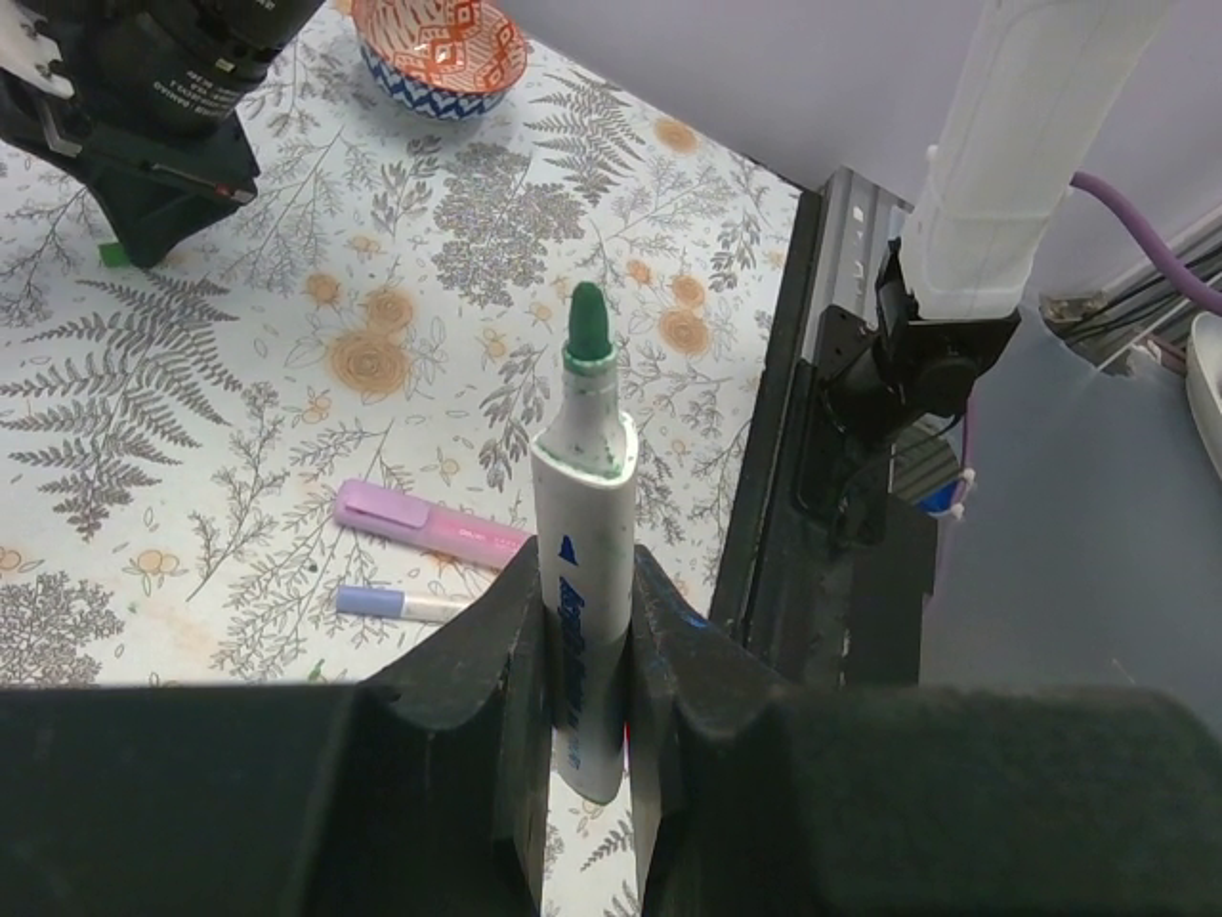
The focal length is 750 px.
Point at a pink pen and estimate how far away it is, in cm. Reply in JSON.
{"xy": [367, 507], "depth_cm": 36.6}
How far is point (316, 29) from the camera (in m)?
0.535
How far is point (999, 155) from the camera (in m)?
0.332
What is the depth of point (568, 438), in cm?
8.4
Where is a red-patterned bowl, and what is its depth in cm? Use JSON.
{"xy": [447, 58], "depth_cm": 54.6}
